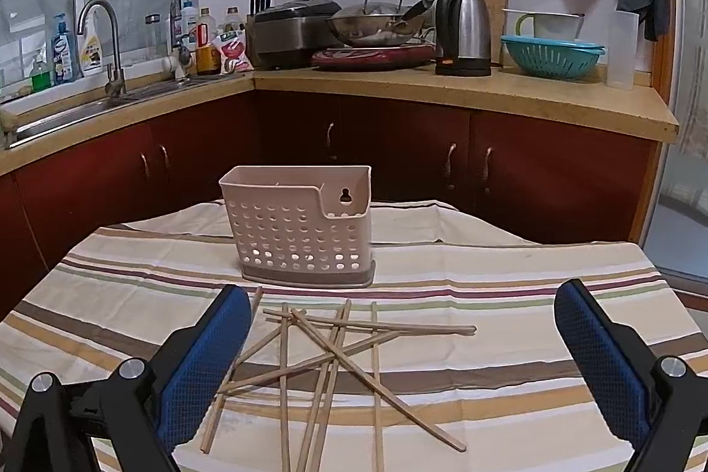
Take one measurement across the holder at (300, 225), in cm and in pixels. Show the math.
Real size ≈ 15.7 cm
Edges: (297, 166), (297, 286)
Size in pixels = 286 - 166 = 120 px
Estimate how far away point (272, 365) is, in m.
0.347
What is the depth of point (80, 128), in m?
0.641
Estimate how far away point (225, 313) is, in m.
0.093
